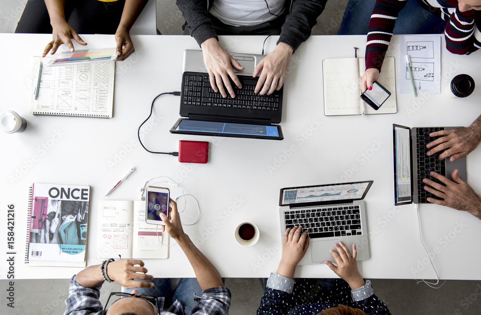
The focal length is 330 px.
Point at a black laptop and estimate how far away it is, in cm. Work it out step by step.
Position in the image: (228, 108)
Edges: (182, 89), (281, 119)
Size in the image = √((281 − 182)² + (119 − 89)²) = 103 px
Physical size ≈ 37.9 cm
Distance from the camera = focal length × physical size ÷ size in the image = 330 × 37.9 ÷ 103 = 121.4 cm
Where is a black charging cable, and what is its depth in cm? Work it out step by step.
Position in the image: (149, 115)
Edges: (152, 152), (161, 93)
Size in the image = √((161 − 152)² + (152 − 93)²) = 60 px
Physical size ≈ 22.5 cm
Distance from the camera = focal length × physical size ÷ size in the image = 330 × 22.5 ÷ 60 = 123.8 cm
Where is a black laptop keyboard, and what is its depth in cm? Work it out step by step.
Position in the image: (214, 99)
Edges: (182, 87), (280, 102)
Size in the image = √((280 − 182)² + (102 − 87)²) = 99 px
Physical size ≈ 36.4 cm
Distance from the camera = focal length × physical size ÷ size in the image = 330 × 36.4 ÷ 99 = 121.3 cm
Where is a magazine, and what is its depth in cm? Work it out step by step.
Position in the image: (57, 225)
Edges: (54, 265), (61, 184)
Size in the image = √((61 − 54)² + (265 − 184)²) = 81 px
Physical size ≈ 29.5 cm
Distance from the camera = focal length × physical size ÷ size in the image = 330 × 29.5 ÷ 81 = 120.2 cm
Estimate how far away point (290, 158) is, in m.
1.240
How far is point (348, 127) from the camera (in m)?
1.247
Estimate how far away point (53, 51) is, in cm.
122.7
